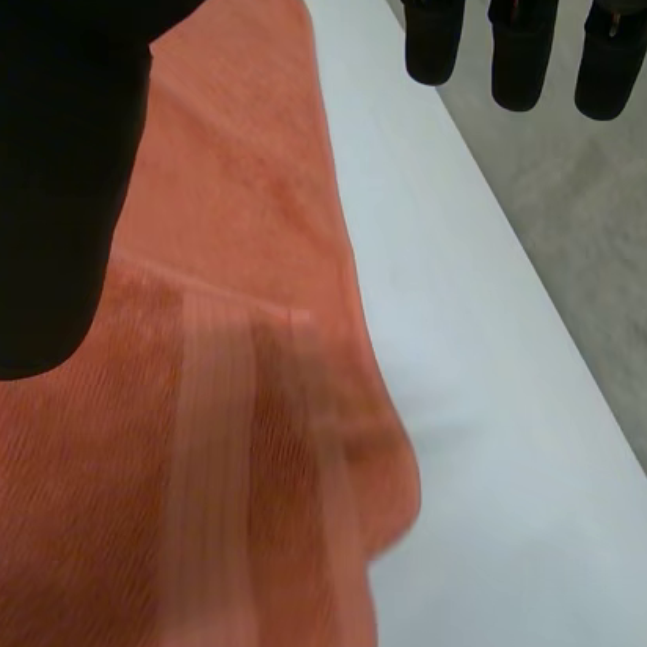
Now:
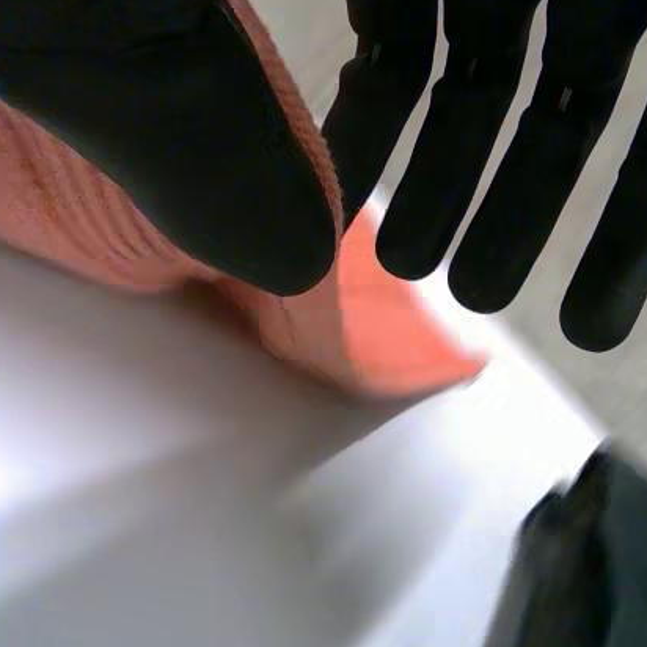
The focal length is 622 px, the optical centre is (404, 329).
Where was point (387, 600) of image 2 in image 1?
out of view
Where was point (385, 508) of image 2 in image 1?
out of view
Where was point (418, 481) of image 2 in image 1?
[513, 646]
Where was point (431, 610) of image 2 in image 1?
out of view
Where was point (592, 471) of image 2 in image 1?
out of view
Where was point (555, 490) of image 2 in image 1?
out of view
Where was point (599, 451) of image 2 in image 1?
out of view
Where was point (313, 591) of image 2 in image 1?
out of view
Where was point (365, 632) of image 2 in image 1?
out of view
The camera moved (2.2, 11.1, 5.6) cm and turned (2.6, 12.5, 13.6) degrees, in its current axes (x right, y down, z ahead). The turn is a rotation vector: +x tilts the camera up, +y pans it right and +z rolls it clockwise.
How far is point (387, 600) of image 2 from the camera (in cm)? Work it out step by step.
Same point in image 1: out of view, so can't triangulate
Depth ≈ 22.0 cm
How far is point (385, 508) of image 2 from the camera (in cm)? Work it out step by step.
Same point in image 1: out of view, so can't triangulate
Depth ≈ 25.6 cm
